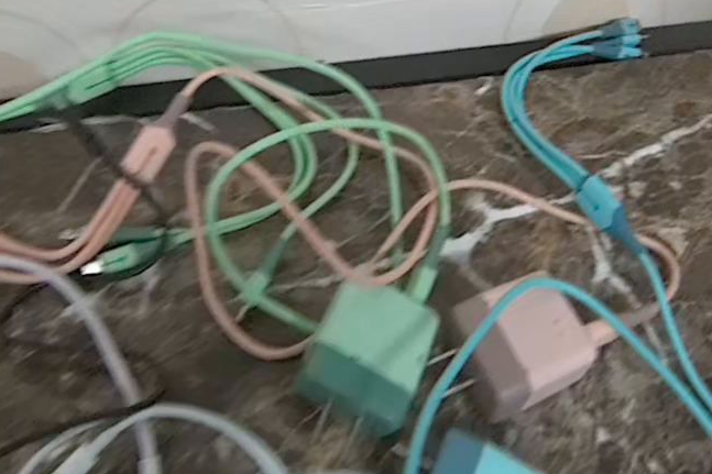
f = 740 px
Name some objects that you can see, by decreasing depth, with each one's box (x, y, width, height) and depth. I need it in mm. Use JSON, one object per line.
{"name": "pink cube charger", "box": [452, 280, 162, 140], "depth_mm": 285}
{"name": "teal cube charger", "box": [297, 283, 141, 153], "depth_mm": 274}

